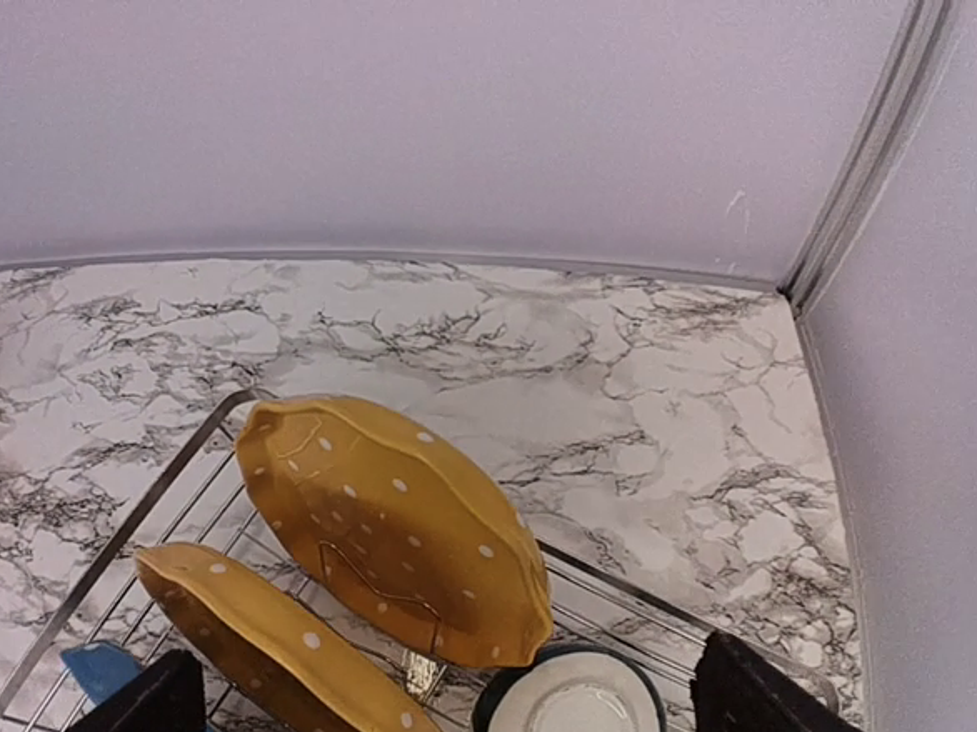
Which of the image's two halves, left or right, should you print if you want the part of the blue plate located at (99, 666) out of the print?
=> Right
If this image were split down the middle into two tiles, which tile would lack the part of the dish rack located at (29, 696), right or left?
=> Right
